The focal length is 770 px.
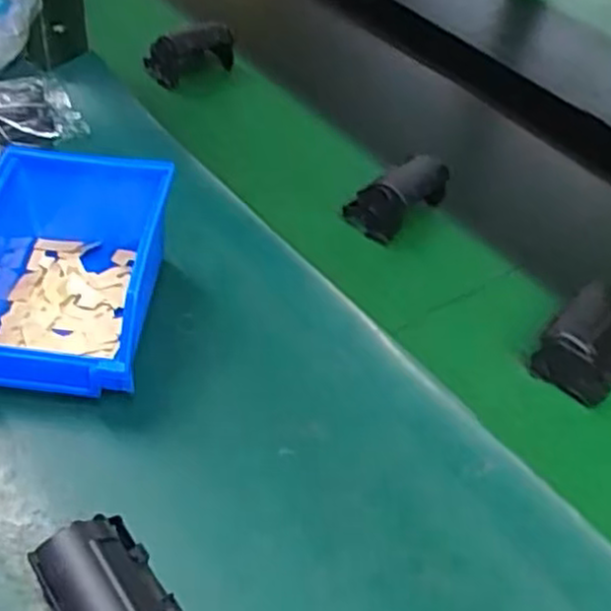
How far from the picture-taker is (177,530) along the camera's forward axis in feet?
1.270

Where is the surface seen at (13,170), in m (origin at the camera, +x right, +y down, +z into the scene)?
(-0.183, -0.084, 0.471)

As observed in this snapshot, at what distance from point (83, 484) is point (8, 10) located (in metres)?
0.416

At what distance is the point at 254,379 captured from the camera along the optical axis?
1.491 ft

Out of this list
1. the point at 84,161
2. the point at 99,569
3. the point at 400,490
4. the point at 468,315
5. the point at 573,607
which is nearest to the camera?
the point at 99,569

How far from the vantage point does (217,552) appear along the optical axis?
38.1cm

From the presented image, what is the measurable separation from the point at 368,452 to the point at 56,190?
25.3 centimetres

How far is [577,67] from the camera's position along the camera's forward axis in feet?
2.631

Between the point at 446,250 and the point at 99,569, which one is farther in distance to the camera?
the point at 446,250

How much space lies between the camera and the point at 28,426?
425mm

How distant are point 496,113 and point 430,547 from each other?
18.02 inches

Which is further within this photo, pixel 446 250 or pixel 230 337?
pixel 446 250

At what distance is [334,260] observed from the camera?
56.2 cm

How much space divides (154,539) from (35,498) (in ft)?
0.224

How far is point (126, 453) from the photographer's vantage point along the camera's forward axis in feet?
1.366

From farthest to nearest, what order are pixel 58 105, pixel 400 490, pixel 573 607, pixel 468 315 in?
pixel 58 105 > pixel 468 315 > pixel 400 490 > pixel 573 607

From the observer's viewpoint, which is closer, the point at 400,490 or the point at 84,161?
the point at 400,490

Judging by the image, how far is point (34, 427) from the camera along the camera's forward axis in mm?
425

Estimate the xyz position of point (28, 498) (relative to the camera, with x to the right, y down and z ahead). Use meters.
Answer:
(-0.147, 0.102, 0.392)

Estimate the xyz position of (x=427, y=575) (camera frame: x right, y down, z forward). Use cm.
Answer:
(6.1, 13.5, 38.4)

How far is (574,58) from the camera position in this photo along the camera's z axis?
0.817 m
